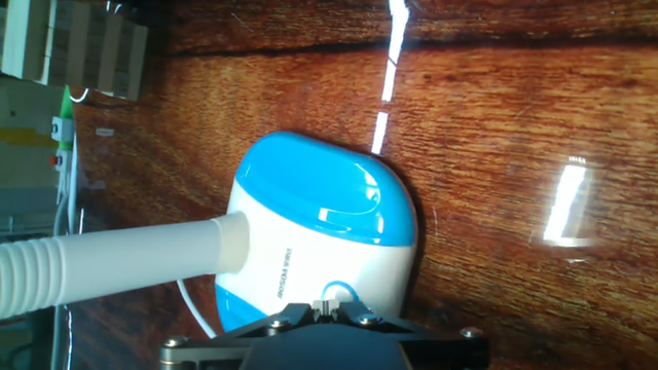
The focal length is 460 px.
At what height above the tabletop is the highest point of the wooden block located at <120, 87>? Its top is 2.7 cm up.
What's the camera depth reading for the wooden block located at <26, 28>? 40.5 cm, roughly.
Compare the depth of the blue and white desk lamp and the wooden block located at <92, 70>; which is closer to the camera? That's the blue and white desk lamp.
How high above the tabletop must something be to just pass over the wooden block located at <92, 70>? It reaches 5.6 cm.
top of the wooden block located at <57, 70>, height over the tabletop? Its top is 8.7 cm up.
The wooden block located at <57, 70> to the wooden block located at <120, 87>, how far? Around 6.0 cm.
